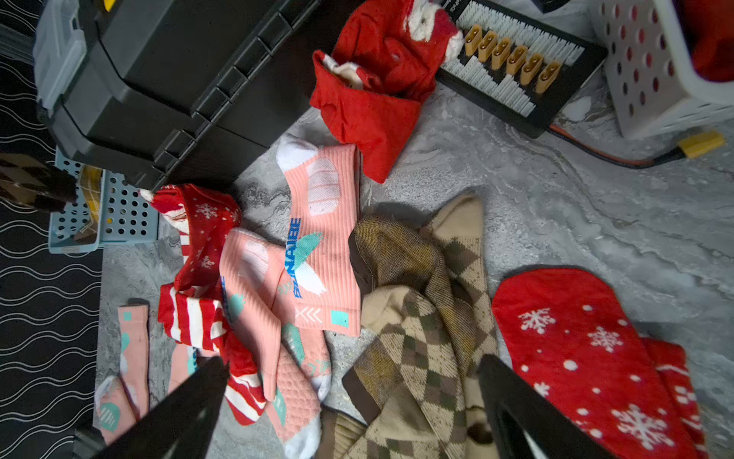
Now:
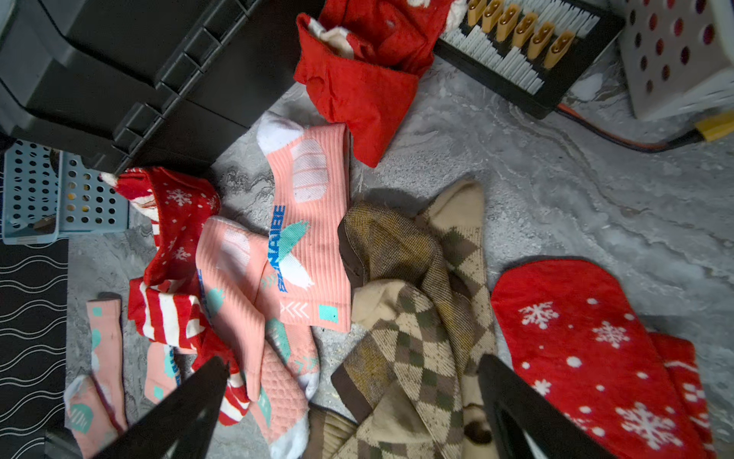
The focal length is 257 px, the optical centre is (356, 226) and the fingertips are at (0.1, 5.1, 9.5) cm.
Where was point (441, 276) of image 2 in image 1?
[443, 283]
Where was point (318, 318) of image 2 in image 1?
[330, 322]
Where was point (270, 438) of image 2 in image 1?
[284, 437]
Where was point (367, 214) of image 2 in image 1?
[375, 226]
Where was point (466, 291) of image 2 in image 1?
[468, 297]
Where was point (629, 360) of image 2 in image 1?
[623, 364]
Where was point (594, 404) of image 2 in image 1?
[591, 406]
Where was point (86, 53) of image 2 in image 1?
[138, 91]
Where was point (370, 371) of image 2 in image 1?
[378, 373]
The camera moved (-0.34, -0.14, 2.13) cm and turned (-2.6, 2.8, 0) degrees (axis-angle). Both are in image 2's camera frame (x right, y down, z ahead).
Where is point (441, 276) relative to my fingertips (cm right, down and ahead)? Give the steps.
In image 1: (443, 283)
Lens distortion: small
With the camera's turn undone = (443, 283) rotated by (2.6, -2.8, 0) degrees = (429, 270)
Shift in x = 429 - 441 = -12 px
Pixels from centre = 429 - 356 = 73 px
Depth = (focal length * move right - pixels from centre * move ahead) / shift = (257 * (-0.34) - 73 * 2.13) / (-12) = (-87.38 - 155.49) / (-12) = -242.87 / (-12) = 20.2 cm
Right of the camera ~ 6.7 cm
Down from the camera ~ 3.7 cm
Offset = (right, down, depth) - fingertips = (6.7, 3.7, 20.2) - (0.1, 5.1, 9.5) = (6.6, -1.4, 10.7) cm
Between the fingers? no
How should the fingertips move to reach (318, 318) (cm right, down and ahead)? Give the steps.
In image 1: (330, 322)
Lens distortion: small
With the camera's turn undone = (330, 322) rotated by (2.6, -2.8, 0) degrees = (318, 309)
Shift in y = 309 - 318 = -9 px, too small to triangulate
Estimated depth ~ 26.1 cm
Right of the camera ~ -3.9 cm
Down from the camera ~ 8.7 cm
Offset = (right, down, depth) - fingertips = (-3.9, 8.7, 26.1) - (0.1, 5.1, 9.5) = (-4.0, 3.6, 16.6) cm
Between the fingers? no
